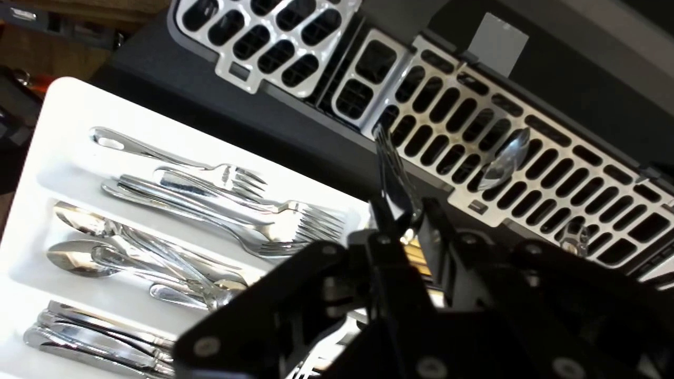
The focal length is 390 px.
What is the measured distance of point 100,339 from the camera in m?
0.389

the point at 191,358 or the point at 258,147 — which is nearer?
the point at 191,358

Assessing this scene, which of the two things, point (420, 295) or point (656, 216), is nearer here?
point (420, 295)

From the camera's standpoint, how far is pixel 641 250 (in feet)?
0.888

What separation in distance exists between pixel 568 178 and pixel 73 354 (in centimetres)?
47.0

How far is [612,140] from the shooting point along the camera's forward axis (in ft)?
0.765

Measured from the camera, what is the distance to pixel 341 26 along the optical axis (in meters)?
0.212

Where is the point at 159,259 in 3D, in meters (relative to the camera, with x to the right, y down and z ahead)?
(-0.176, 0.068, 0.376)

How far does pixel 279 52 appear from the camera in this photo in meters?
0.227

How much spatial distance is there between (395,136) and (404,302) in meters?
0.167

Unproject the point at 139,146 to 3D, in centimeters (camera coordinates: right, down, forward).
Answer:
(-18.3, -4.0, 35.4)

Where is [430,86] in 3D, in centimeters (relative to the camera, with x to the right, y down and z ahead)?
(5.4, -6.1, 22.7)

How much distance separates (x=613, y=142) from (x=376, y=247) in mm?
194

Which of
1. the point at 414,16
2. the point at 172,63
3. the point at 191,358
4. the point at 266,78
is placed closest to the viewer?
the point at 191,358

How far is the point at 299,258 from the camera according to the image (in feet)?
0.382

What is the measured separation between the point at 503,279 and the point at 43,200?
1.248 feet

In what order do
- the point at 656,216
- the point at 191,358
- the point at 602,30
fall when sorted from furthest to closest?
1. the point at 656,216
2. the point at 602,30
3. the point at 191,358

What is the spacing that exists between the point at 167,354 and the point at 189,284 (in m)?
0.081

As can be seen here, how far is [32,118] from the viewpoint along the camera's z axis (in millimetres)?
375

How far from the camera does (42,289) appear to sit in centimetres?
34.2

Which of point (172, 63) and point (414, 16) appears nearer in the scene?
point (414, 16)

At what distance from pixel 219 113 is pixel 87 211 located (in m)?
0.148

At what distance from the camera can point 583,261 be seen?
0.115 m
